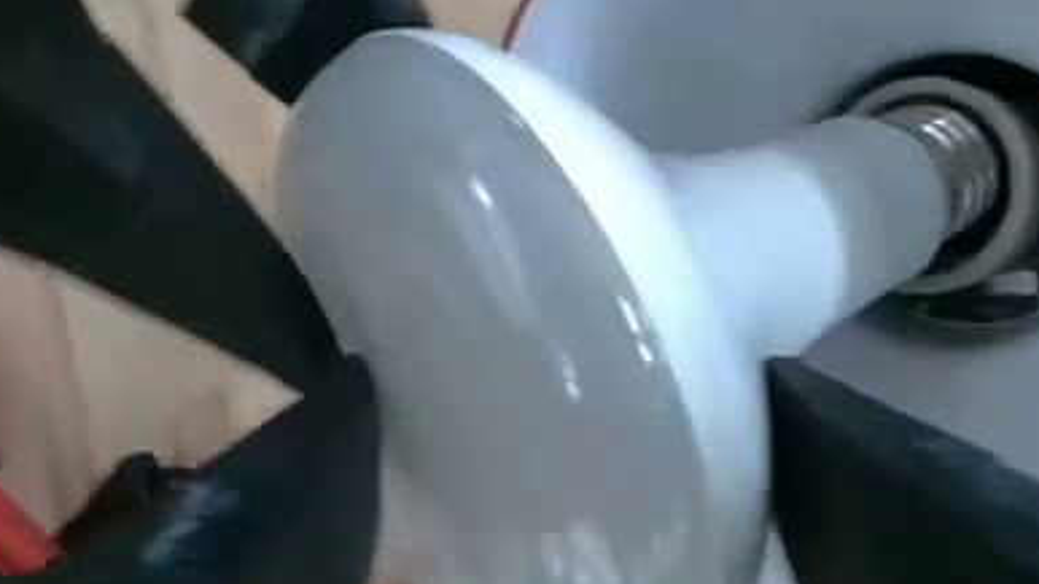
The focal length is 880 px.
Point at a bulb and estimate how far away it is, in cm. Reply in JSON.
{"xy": [569, 281], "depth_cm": 8.7}
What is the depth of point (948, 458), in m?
0.077
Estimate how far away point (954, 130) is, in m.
0.140
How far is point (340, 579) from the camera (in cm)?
8.5
